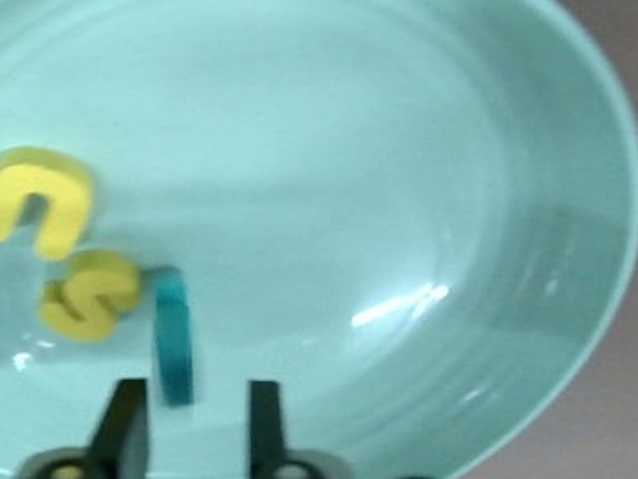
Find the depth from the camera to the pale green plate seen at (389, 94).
~162 mm
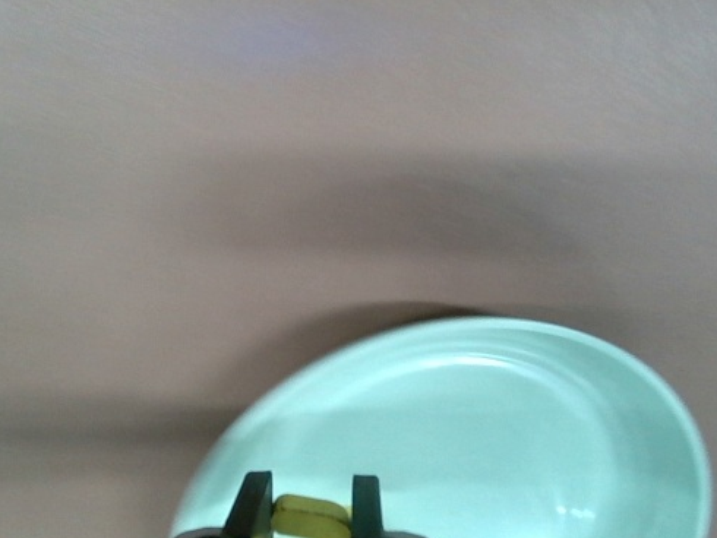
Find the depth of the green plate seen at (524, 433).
~211 mm
